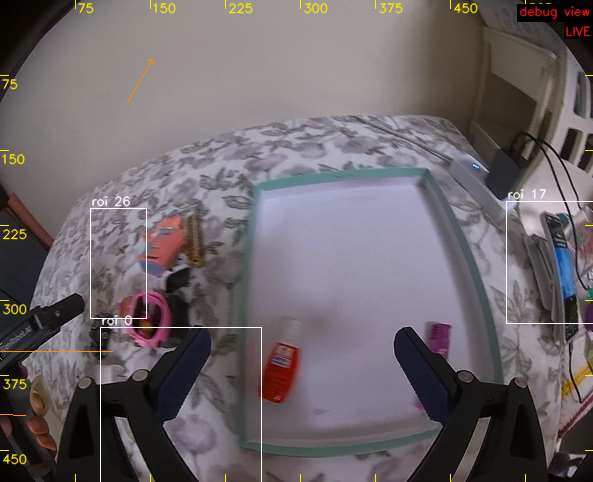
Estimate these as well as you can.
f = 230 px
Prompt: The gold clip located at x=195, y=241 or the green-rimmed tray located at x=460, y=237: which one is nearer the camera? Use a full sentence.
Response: Looking at the gold clip located at x=195, y=241 and the green-rimmed tray located at x=460, y=237, what sits nearer the lens is the green-rimmed tray.

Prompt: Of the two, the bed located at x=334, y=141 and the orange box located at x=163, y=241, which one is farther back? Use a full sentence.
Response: In terms of distance to the camera, between the bed located at x=334, y=141 and the orange box located at x=163, y=241 the larger belongs to the bed.

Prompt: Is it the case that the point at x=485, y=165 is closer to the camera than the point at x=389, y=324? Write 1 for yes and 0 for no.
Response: 0

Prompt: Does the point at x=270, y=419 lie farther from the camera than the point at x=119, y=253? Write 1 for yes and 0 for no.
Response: 0

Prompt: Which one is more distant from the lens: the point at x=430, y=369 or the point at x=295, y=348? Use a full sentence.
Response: Between the point at x=430, y=369 and the point at x=295, y=348, the one lying at greater depth is the point at x=295, y=348.

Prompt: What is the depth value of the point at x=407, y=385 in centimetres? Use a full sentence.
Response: In this image, the depth of the point at x=407, y=385 is roughly 16.3 cm.

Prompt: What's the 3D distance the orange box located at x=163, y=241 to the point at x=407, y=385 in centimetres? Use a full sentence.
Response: The orange box located at x=163, y=241 and the point at x=407, y=385 sit about 29.6 cm from each other.

